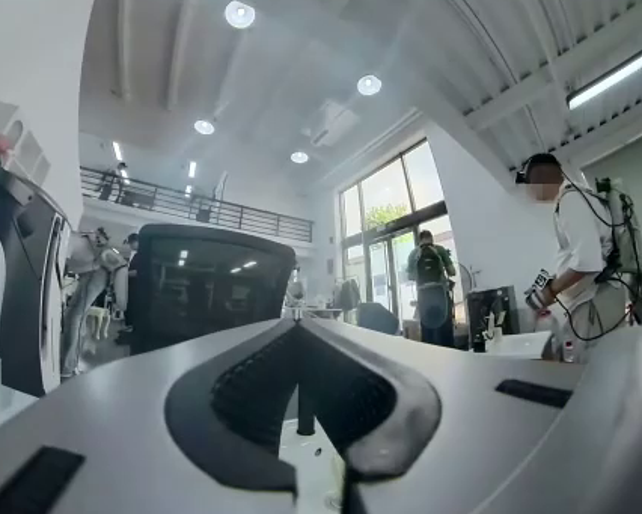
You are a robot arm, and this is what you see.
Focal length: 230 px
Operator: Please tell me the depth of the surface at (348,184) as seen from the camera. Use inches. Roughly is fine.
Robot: Roughly 258in
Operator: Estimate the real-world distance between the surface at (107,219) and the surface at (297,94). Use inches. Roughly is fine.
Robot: Roughly 206in
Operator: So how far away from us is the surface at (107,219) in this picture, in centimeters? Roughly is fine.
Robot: Roughly 388cm
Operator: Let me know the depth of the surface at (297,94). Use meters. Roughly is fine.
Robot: Roughly 4.09m
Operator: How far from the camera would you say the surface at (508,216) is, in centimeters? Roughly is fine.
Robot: Roughly 316cm
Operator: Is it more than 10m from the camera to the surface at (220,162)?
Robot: Nope
